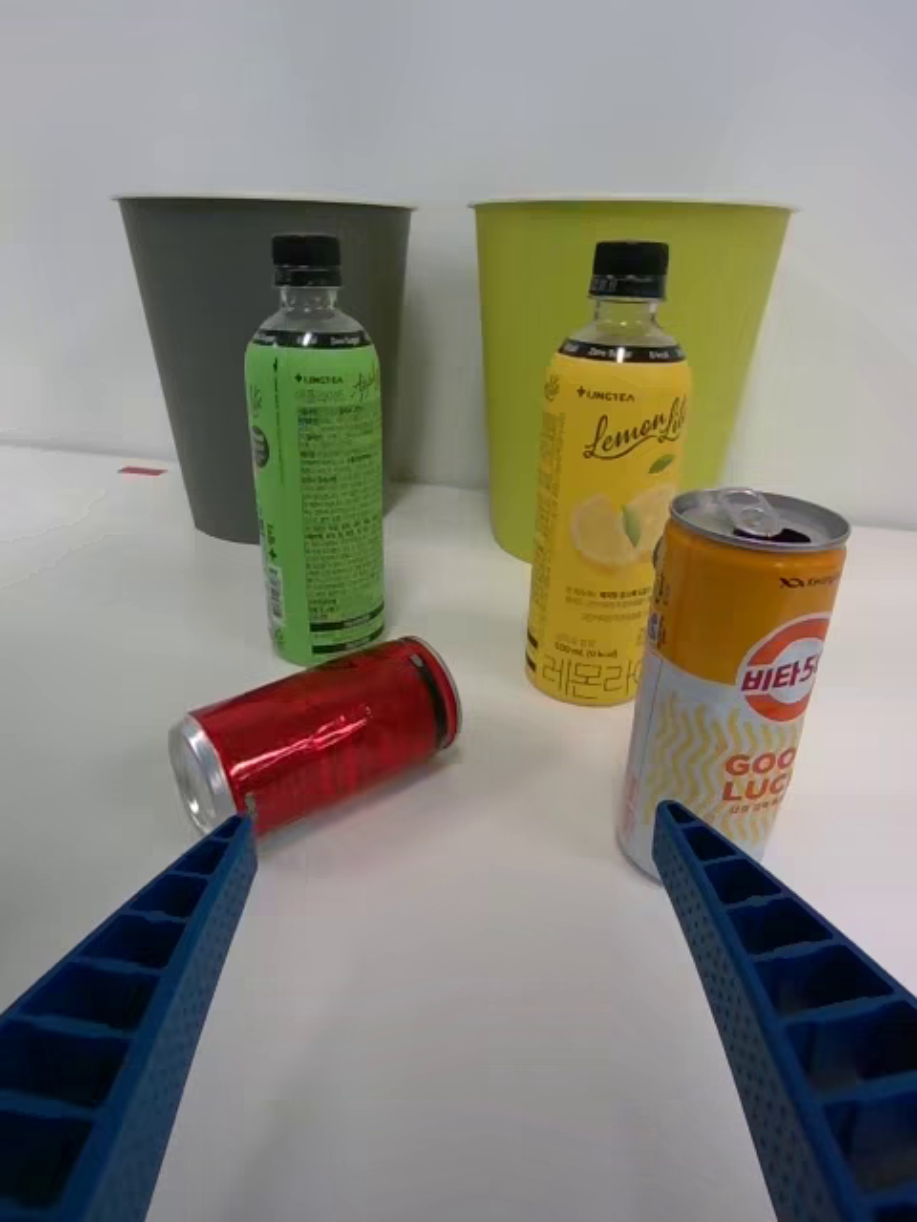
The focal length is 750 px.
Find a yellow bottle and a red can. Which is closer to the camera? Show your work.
Yellow bottle: at (616, 409), depth ≈ 30.2 cm
Red can: at (291, 749), depth ≈ 26.4 cm
Depths: 26.4 < 30.2
Answer: red can
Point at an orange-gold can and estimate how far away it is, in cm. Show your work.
Position in the image: (740, 613)
Endpoints: (643, 667), (805, 706)
Size in the image = sqrt((805 - 643)^2 + (706 - 667)^2) = 167 px
True size ≈ 5.0 cm
Depth = focal length * true size / size in the image = 750 * 5.0 / 167 = 22.5 cm
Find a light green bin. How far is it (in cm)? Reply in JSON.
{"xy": [533, 273], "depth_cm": 43.4}
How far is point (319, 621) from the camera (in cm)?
38.1
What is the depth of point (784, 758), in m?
0.237
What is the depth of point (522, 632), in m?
0.437
